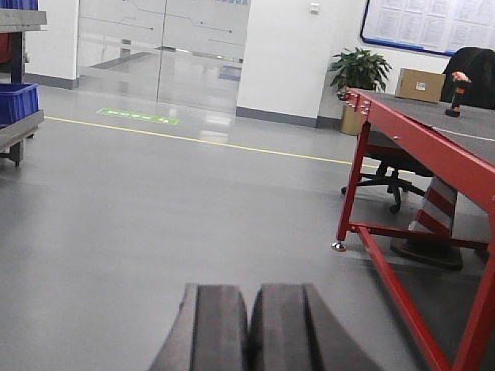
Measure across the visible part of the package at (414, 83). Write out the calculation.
Actual span ≈ 23.5 cm
Opposite edges: (398, 81), (441, 88)
Span in the image = √((441 - 398)² + (88 - 81)²) = 44 px
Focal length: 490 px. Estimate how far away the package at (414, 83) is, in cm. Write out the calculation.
Distance = focal length × actual span / span in the image = 490 × 23.5 / 44 = 261.7 cm
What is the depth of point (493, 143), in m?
1.55
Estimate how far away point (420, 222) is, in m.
2.50
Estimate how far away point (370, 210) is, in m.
3.10
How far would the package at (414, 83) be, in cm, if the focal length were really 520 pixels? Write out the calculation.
Distance = focal length × actual span / span in the image = 520 × 23.5 / 44 = 277.7 cm
